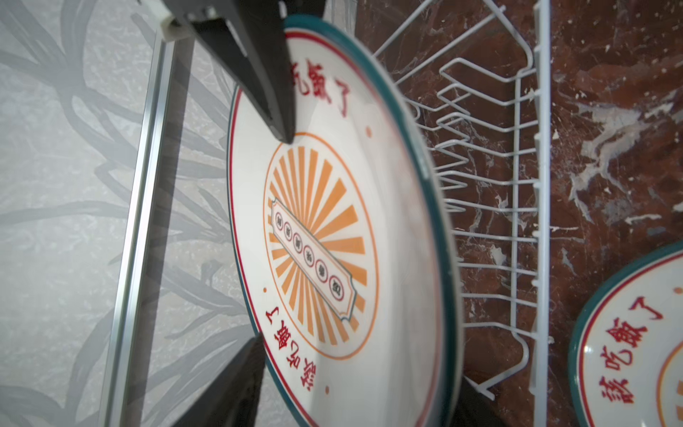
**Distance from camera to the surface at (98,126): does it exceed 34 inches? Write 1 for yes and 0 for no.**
0

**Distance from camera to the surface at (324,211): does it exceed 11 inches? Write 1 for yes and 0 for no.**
0

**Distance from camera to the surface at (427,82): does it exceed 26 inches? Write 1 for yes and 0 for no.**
0

